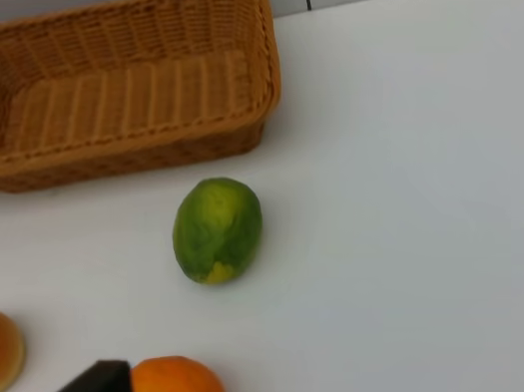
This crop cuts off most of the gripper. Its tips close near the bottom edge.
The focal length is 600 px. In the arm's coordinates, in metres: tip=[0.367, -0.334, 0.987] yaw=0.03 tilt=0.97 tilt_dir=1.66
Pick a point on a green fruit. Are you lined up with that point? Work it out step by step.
Green fruit: pixel (218, 230)
Where the gripper would land if lowered straight down: below the picture
Offset right in the picture: about -0.094 m
Offset up in the picture: about 0.189 m
Picture right, in the arm's axes = (cos(yaw), sin(yaw)) = (cos(0.03), sin(0.03)) = (1.000, 0.030)
Picture up, in the arm's axes = (-sin(yaw), cos(yaw)) = (-0.030, 1.000)
Move = offset right * picture right + offset up * picture up = -0.094 * (1.000, 0.030) + 0.189 * (-0.030, 1.000) = (-0.100, 0.186) m
Target = tip + move = (0.367, -0.334) + (-0.100, 0.186) = (0.267, -0.148) m
Length of the move = sqrt((-0.100)^2 + 0.186^2) = 0.211 m
Lined up (within 0.02 m)? 0.211 >= 0.02, so no
